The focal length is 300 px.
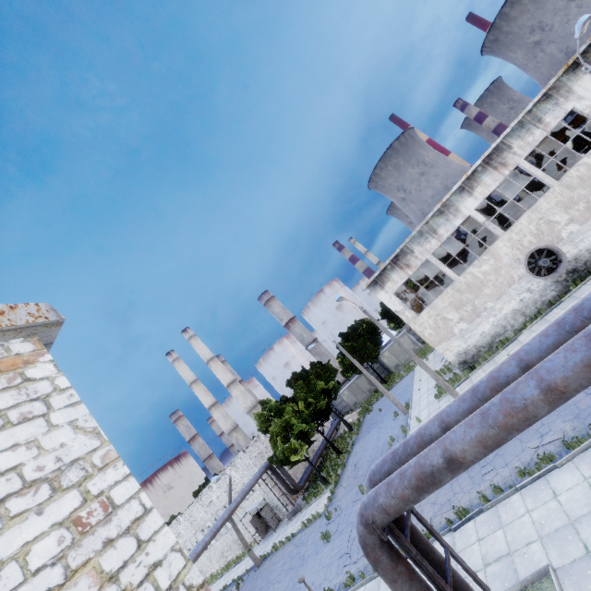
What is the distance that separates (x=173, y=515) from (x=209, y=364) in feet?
157

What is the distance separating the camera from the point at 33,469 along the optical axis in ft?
10.7

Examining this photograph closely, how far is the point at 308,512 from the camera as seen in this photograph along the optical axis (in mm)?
26328

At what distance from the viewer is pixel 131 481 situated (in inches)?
148

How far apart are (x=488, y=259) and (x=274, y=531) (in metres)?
31.8

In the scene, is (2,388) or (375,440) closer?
(2,388)

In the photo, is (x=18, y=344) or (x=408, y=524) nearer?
(x=18, y=344)

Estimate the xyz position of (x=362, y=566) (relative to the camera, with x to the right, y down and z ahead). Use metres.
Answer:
(3.22, 13.03, 14.20)

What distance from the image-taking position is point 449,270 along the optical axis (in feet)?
72.1

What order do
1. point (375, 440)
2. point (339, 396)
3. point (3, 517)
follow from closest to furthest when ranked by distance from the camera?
1. point (3, 517)
2. point (375, 440)
3. point (339, 396)

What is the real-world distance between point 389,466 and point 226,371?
178 ft

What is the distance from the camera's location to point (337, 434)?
40344mm

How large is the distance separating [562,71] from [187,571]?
28.7 meters

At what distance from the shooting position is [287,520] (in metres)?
29.7

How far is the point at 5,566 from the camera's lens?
265 cm

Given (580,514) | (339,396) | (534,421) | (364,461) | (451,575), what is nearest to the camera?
(534,421)

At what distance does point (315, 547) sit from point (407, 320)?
56.1 ft

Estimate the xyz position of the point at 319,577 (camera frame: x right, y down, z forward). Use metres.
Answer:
(1.32, 15.80, 16.55)

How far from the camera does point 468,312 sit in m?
21.7

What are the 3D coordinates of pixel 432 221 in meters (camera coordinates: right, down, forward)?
(10.27, -5.57, 22.12)

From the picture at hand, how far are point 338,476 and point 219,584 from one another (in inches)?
753

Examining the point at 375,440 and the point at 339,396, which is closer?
the point at 375,440

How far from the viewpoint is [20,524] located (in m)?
2.90
